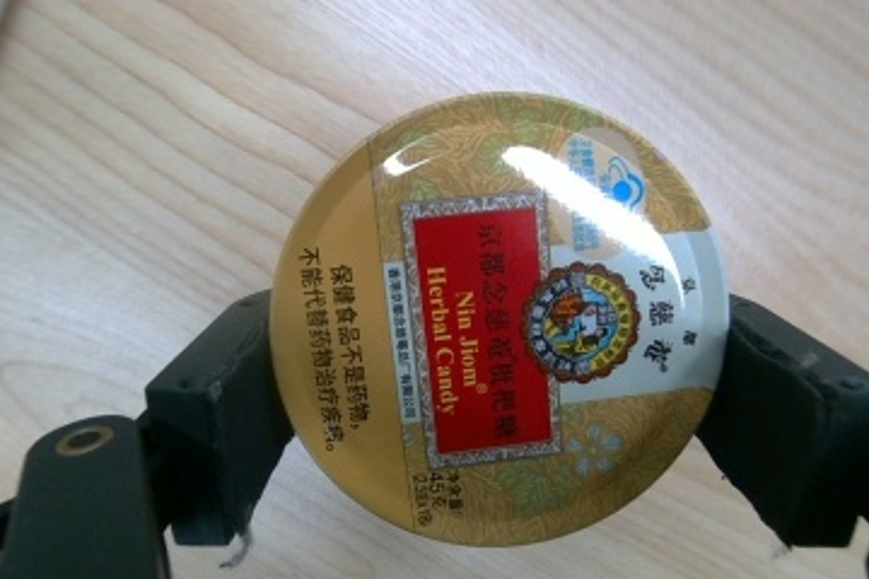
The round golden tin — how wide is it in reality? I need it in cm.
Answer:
6 centimetres
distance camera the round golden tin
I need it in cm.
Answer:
7 centimetres
